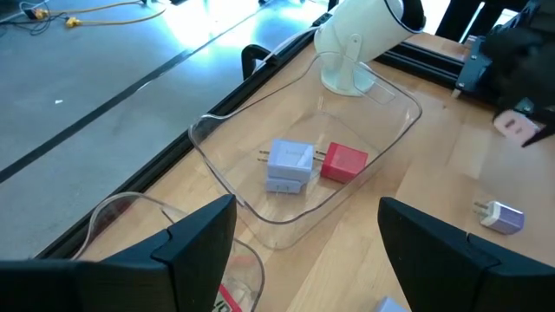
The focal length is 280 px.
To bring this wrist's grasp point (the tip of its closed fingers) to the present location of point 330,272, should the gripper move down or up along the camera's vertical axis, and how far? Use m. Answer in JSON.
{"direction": "down", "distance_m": 0.113}

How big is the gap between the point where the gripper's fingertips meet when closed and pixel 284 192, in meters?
0.28

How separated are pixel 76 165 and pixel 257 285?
5.045 feet

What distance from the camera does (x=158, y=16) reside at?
239.2 centimetres

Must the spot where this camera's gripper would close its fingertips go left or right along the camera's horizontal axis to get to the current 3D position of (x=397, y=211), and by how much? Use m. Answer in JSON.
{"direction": "right", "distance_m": 0.028}

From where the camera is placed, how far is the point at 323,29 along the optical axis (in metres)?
0.47

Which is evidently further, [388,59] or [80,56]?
[80,56]

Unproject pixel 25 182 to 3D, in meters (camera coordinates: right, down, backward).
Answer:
(-1.269, 0.117, -1.385)

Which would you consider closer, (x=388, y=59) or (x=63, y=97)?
(x=388, y=59)

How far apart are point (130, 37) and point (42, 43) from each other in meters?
0.64

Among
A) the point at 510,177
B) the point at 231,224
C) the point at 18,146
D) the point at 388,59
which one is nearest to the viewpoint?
the point at 231,224

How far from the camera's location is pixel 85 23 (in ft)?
7.47

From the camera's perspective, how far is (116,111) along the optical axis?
1688 mm

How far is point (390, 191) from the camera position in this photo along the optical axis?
395mm

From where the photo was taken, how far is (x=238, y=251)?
33.8 centimetres

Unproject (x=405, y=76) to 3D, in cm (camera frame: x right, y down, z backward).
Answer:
(24.8, -16.3, -55.2)

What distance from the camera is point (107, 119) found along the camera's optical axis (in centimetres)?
164.7

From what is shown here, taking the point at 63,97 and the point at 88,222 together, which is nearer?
the point at 88,222

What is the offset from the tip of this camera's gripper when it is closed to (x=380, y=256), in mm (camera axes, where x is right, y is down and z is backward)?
(112, 99, -230)

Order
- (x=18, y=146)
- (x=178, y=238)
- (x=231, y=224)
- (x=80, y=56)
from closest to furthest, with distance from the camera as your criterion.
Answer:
1. (x=178, y=238)
2. (x=231, y=224)
3. (x=18, y=146)
4. (x=80, y=56)

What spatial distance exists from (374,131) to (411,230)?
40.4 cm

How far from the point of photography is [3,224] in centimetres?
125.1

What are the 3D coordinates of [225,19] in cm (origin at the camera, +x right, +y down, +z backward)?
(-46.1, -118.9, -237.9)

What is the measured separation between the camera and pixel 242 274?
32.3cm

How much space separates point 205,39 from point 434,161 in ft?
7.07

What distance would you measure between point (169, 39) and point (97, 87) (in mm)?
675

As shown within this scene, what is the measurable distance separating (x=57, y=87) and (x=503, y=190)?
2319mm
